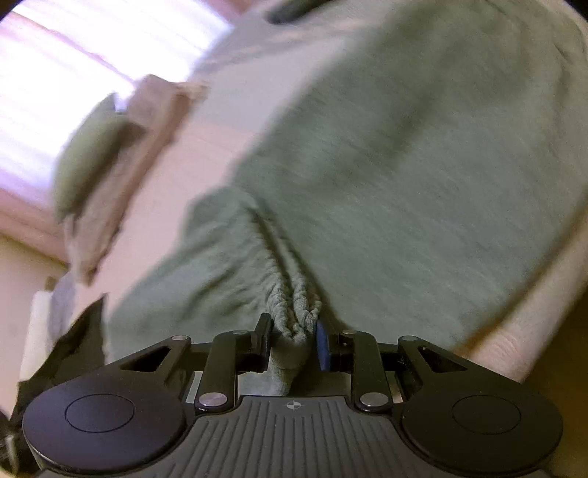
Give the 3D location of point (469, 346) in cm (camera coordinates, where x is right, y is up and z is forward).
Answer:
(8.8, -4.6, 11.2)

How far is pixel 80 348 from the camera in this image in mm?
559

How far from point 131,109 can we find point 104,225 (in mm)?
337

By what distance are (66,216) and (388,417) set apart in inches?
36.17

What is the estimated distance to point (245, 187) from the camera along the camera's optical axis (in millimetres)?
202

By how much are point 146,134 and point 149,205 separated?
22.8 cm

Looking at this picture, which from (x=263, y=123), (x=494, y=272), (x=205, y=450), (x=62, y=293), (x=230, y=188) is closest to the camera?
(x=205, y=450)

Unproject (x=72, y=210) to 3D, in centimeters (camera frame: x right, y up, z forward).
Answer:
(-65.8, 12.8, 63.2)

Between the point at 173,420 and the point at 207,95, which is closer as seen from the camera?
the point at 173,420

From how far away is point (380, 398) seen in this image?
5.6cm

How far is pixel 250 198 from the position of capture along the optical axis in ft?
0.650

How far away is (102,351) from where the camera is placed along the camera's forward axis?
1.626 feet

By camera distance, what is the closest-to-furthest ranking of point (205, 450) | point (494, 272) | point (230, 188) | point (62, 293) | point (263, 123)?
point (205, 450)
point (494, 272)
point (230, 188)
point (263, 123)
point (62, 293)

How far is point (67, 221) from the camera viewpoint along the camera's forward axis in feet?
2.122

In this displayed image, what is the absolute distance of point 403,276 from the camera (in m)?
0.137

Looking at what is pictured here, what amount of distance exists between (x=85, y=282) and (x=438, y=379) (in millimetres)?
920

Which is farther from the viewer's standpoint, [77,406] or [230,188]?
[230,188]

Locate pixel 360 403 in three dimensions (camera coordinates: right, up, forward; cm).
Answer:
(1.5, -3.4, 5.5)

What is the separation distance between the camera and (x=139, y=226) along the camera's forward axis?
55.2 cm

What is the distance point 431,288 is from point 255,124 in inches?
14.01

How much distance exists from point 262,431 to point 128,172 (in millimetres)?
765

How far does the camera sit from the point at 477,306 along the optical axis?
0.369 feet

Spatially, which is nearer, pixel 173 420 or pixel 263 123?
pixel 173 420
